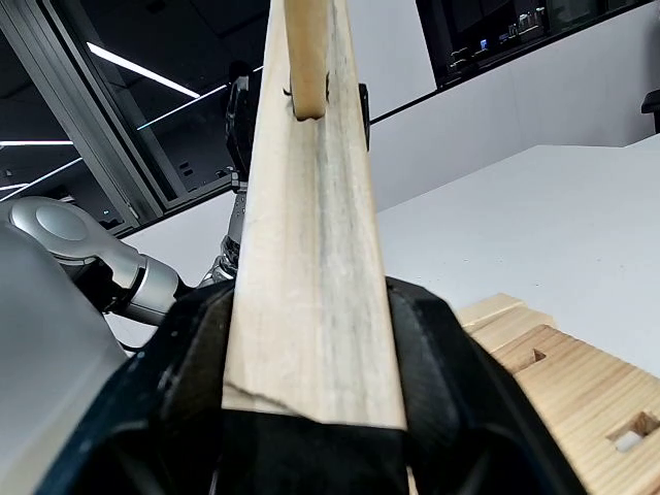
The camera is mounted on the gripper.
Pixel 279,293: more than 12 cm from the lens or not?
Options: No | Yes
No
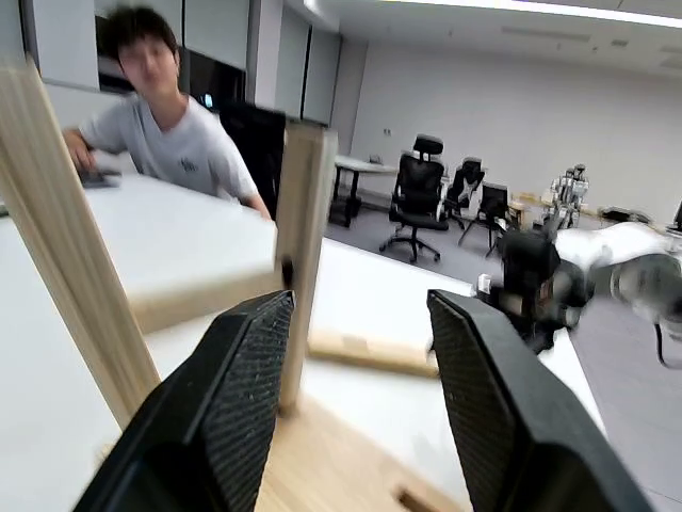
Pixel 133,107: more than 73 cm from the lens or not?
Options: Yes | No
Yes
